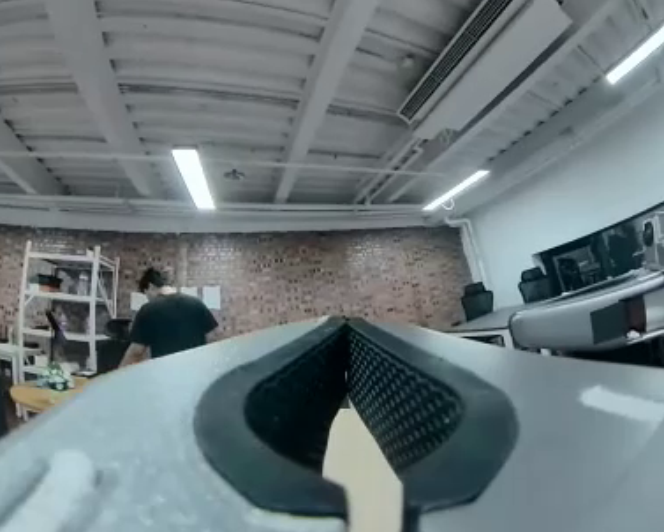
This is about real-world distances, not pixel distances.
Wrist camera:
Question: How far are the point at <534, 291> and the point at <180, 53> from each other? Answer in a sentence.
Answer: The point at <534, 291> and the point at <180, 53> are 4.95 metres apart.

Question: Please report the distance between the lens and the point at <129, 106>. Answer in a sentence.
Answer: The camera sees the point at <129, 106> at a depth of 1.73 metres.

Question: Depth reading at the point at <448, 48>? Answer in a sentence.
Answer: The range from the camera to the point at <448, 48> is 1.34 metres.

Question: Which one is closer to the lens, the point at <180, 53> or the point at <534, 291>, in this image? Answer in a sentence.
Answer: In the depth comparison of the point at <180, 53> and the point at <534, 291>, the closer one is the point at <180, 53>.

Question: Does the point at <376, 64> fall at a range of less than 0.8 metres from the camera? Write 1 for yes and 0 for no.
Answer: 0

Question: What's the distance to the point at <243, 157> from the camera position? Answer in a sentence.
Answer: From the viewpoint of this photo, the point at <243, 157> is 2.81 metres away.

